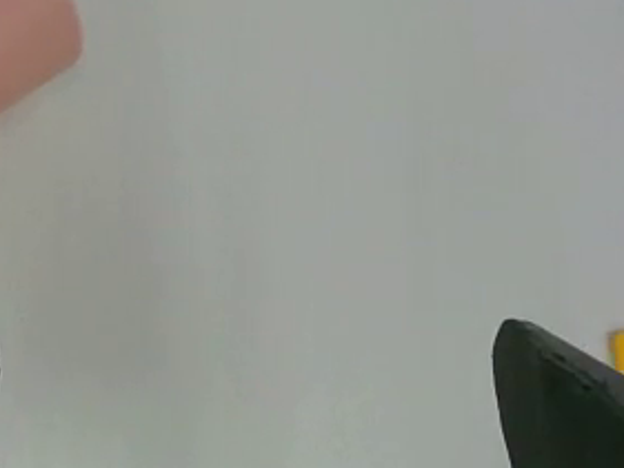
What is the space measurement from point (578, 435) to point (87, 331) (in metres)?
0.350

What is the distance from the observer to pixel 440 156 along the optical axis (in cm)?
63.6

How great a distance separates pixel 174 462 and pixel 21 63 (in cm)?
21.7

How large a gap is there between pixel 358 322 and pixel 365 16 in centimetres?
21.7

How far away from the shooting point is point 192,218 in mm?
484

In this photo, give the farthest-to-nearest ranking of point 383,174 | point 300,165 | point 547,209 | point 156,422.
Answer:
point 547,209 > point 383,174 > point 300,165 > point 156,422

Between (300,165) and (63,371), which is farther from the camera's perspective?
(300,165)

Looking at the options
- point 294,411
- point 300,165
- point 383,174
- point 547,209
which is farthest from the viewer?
point 547,209

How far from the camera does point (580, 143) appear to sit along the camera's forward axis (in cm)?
76.1

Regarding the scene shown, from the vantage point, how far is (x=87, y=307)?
1.418 ft

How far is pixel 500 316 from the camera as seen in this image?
64.4 centimetres

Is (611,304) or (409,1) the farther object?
(611,304)

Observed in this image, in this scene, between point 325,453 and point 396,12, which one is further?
point 396,12

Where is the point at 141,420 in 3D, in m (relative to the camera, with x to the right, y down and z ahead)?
(-0.088, 0.096, 0.439)

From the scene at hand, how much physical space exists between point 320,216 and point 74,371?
0.634ft

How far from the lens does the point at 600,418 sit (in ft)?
0.349

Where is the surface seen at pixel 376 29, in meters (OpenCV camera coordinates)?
(0.044, -0.144, 0.617)

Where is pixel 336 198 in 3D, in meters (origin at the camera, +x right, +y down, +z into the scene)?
(0.015, -0.023, 0.560)

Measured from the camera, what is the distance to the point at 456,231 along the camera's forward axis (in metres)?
0.630

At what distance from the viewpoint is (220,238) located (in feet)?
1.622

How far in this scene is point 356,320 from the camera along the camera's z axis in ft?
1.806

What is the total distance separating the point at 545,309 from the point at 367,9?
0.870 ft

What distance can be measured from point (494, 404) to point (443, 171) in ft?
0.551
